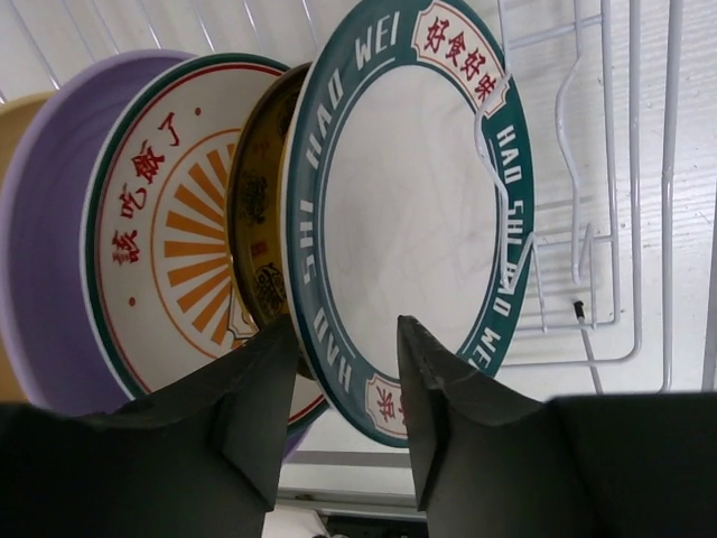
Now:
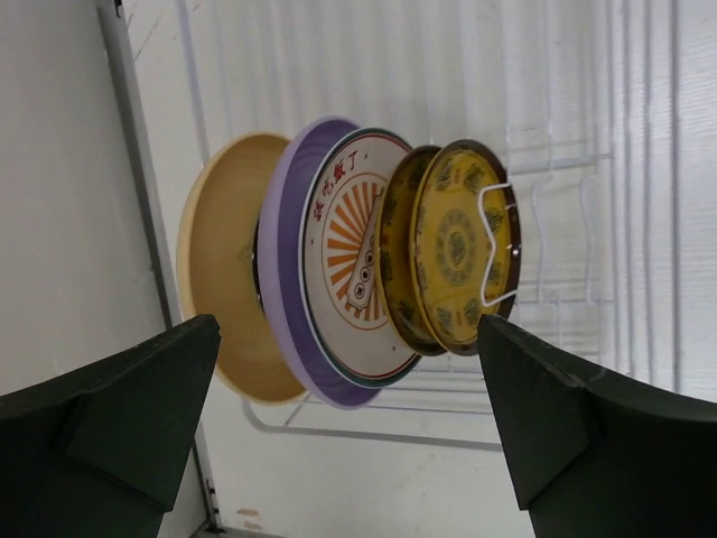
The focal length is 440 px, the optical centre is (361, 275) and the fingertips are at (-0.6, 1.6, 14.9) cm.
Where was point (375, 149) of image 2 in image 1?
[216, 92]
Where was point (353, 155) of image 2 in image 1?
[168, 122]
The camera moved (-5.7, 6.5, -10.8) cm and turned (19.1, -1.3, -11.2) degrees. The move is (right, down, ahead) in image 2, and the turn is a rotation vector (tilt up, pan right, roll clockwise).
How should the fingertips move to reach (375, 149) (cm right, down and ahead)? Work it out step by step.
Match in image 1: (216, 92)
Lens distortion: small
With the camera's turn undone = (216, 92) rotated by (-19.1, 1.3, 11.2) degrees = (260, 227)
Parallax in x = 260 − 375 = -115 px
Pixels from centre = 260 − 361 = -101 px
Depth = (focal length × move right − pixels from centre × move ahead) ÷ parallax = (440 × (-5.7) − (-101) × (-10.8)) ÷ (-115) = (-2508 − 1090.8) ÷ (-115) = -3598.8 ÷ (-115) = 31.3 cm
Right of the camera = (x − centre x) × depth ÷ focal length = (375 − 361) × 31.3 ÷ 440 = 1.0 cm
Down from the camera = (y − centre y) × depth ÷ focal length = (149 − 275) × 31.3 ÷ 440 = -9.0 cm
Offset = (right, down, depth) − fingertips = (1.0, -9.0, 31.3) − (-0.6, 1.6, 14.9) = (1.6, -10.6, 16.4) cm
Would closing now pinch that exact spot? no
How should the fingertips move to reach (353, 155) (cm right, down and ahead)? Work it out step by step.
Match in image 1: (168, 122)
Lens distortion: small
With the camera's turn undone = (168, 122) rotated by (-19.1, 1.3, 11.2) degrees = (209, 244)
Parallax in x = 209 − 353 = -144 px
Pixels from centre = 209 − 361 = -152 px
Depth = (focal length × move right − pixels from centre × move ahead) ÷ parallax = (440 × (-5.7) − (-152) × (-10.8)) ÷ (-144) = (-2508 − 1641.6) ÷ (-144) = -4149.6 ÷ (-144) = 28.8 cm
Right of the camera = (x − centre x) × depth ÷ focal length = (353 − 361) × 28.8 ÷ 440 = -0.5 cm
Down from the camera = (y − centre y) × depth ÷ focal length = (155 − 275) × 28.8 ÷ 440 = -7.9 cm
Offset = (right, down, depth) − fingertips = (-0.5, -7.9, 28.8) − (-0.6, 1.6, 14.9) = (0.1, -9.5, 13.9) cm
Would closing now pinch that exact spot? no
